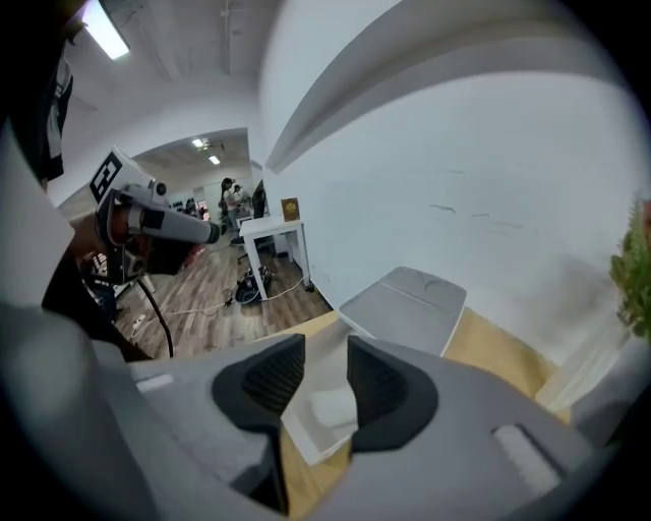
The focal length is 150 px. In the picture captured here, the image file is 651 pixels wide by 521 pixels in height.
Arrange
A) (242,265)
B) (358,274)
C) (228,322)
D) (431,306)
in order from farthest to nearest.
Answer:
1. (242,265)
2. (228,322)
3. (358,274)
4. (431,306)

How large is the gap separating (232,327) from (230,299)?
0.444m

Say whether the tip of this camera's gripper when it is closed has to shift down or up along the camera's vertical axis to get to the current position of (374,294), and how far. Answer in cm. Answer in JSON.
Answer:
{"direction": "down", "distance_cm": 2.9}

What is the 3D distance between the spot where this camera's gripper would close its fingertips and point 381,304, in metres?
0.242

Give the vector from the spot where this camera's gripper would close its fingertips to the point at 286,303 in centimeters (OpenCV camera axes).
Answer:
(-40.5, 42.3, 145.8)

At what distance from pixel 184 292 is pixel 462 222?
2805mm

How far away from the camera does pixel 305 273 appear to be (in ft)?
5.878

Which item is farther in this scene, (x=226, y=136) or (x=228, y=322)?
(x=226, y=136)

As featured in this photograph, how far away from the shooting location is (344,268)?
38.94 inches

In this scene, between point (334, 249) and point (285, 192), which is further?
point (285, 192)

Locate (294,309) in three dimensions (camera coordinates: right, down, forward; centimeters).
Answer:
(-30.8, 51.0, 147.7)

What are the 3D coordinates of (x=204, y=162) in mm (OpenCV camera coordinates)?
(-3626, -2914, 3472)

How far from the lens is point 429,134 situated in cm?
31.5

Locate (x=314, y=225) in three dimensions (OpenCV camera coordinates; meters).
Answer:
(-0.088, -0.281, 1.267)

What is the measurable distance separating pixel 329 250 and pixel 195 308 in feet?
5.564

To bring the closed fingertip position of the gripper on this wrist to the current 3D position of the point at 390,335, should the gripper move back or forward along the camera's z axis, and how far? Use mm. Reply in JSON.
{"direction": "forward", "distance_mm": 133}

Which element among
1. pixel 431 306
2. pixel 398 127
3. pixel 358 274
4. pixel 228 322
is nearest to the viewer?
pixel 431 306

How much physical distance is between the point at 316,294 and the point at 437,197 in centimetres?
149.8

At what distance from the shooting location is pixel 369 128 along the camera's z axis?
0.489 metres

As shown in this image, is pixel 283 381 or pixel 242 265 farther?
pixel 242 265

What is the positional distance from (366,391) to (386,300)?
0.261 metres

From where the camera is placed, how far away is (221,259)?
8.834 ft

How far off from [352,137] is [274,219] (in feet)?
4.728

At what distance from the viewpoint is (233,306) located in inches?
59.37

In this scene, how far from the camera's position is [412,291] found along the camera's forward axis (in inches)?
12.98

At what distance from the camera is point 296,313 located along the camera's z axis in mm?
1430

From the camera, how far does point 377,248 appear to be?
25.94 inches
